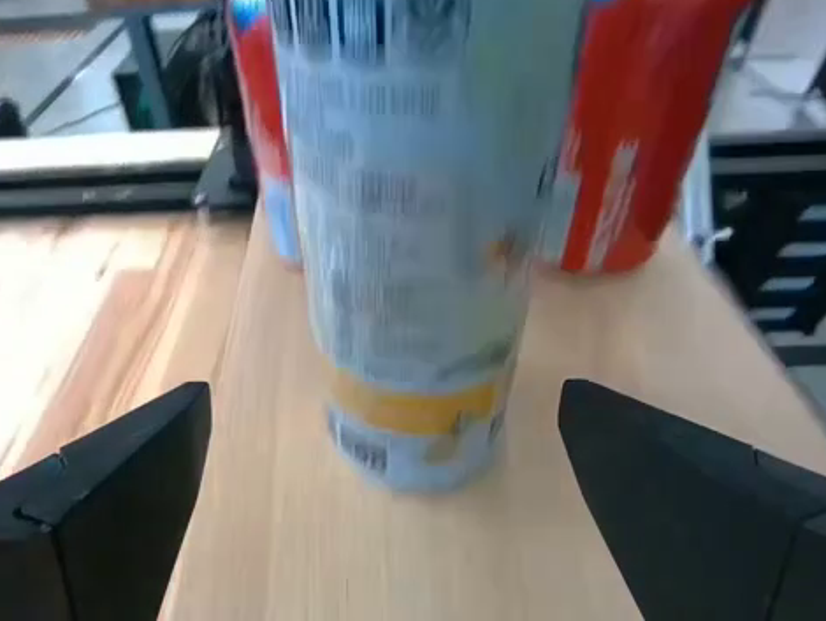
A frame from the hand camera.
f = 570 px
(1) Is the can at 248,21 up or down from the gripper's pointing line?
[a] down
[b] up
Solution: b
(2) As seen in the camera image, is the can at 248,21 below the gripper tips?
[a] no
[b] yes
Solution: a
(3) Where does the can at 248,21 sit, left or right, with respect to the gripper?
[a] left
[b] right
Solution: a
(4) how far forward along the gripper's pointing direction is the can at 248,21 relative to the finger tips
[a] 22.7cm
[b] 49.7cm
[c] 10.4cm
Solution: c
